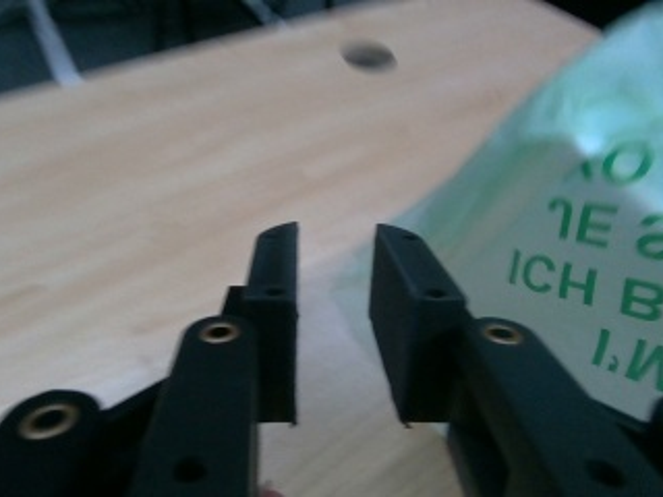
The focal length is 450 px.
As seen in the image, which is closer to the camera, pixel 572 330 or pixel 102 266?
pixel 572 330

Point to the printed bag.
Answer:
(622, 197)

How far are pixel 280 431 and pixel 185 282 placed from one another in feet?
0.32

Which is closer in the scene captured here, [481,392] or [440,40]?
[481,392]

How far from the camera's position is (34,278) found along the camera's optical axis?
0.785 ft

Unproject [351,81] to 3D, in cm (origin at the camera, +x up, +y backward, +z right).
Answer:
(14.5, -39.3, 1.6)

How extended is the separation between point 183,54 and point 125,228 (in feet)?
0.68

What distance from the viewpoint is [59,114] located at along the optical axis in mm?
328

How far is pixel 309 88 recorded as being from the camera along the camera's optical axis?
381 mm

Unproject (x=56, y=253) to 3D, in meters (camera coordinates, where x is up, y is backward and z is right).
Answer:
(-0.003, -0.251, -0.162)

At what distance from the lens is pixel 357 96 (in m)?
0.38

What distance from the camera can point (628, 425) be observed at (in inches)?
2.62

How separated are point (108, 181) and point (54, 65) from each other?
140.2cm

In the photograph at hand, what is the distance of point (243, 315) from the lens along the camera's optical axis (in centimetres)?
7.9

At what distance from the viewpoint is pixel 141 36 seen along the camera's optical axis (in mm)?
1567

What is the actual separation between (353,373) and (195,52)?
1.069 ft

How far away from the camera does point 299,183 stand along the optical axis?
1.010ft

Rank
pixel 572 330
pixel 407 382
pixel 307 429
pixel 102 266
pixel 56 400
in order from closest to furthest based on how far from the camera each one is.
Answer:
pixel 56 400 → pixel 407 382 → pixel 572 330 → pixel 307 429 → pixel 102 266
